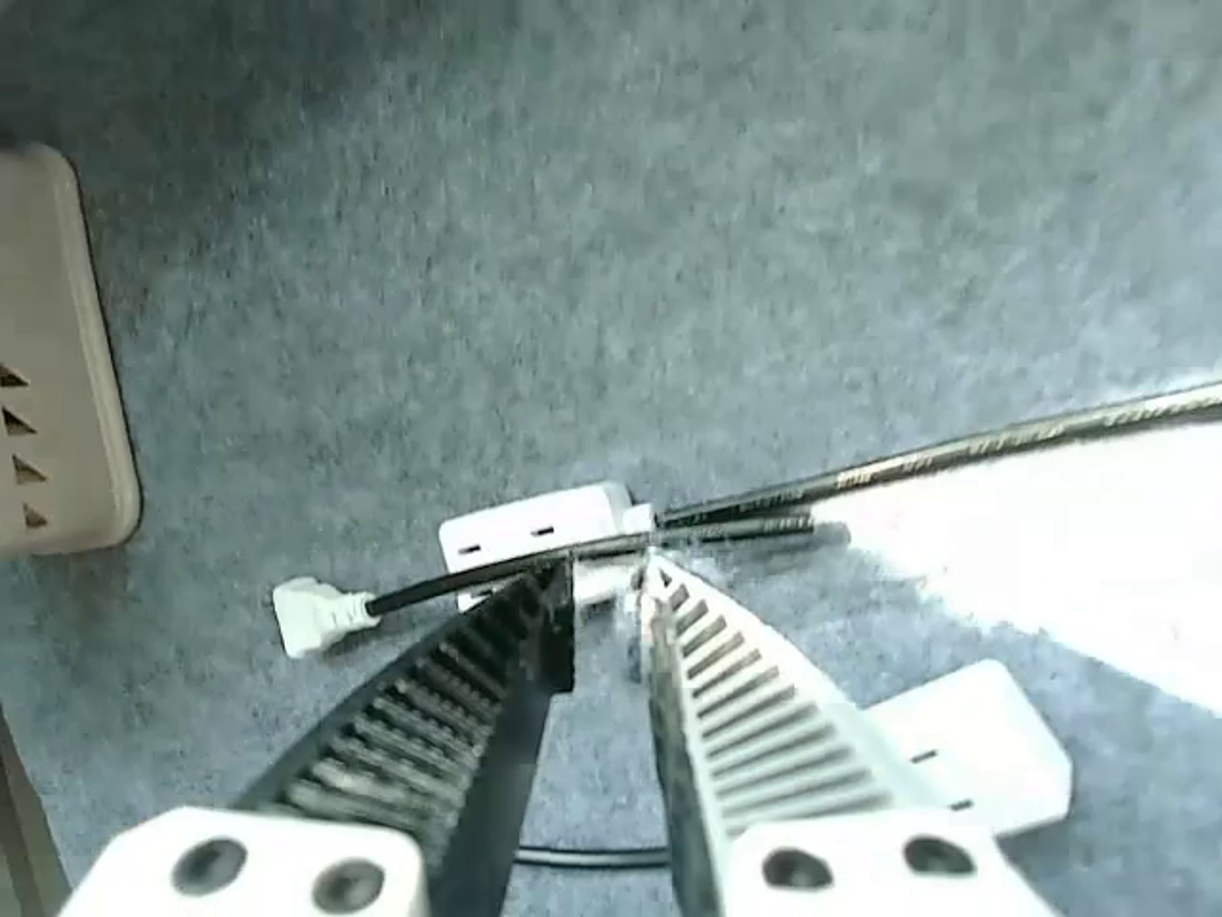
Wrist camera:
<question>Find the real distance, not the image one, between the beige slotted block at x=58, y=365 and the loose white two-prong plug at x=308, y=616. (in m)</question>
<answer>~0.123 m</answer>
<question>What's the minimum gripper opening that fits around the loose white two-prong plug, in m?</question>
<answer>~0.021 m</answer>
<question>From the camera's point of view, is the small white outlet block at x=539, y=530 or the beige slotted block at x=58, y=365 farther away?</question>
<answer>The beige slotted block</answer>
